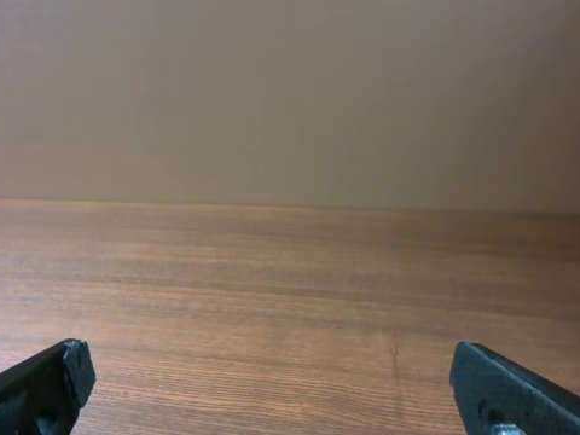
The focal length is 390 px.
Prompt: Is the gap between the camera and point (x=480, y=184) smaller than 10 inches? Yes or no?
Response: no

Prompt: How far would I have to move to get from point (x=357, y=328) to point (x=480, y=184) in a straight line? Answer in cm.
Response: 34 centimeters

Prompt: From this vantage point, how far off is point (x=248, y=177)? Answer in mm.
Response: 616 millimeters

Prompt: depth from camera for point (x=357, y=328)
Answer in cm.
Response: 38 centimeters

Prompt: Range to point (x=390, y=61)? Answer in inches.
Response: 21 inches

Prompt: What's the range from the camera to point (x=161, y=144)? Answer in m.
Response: 0.60 meters

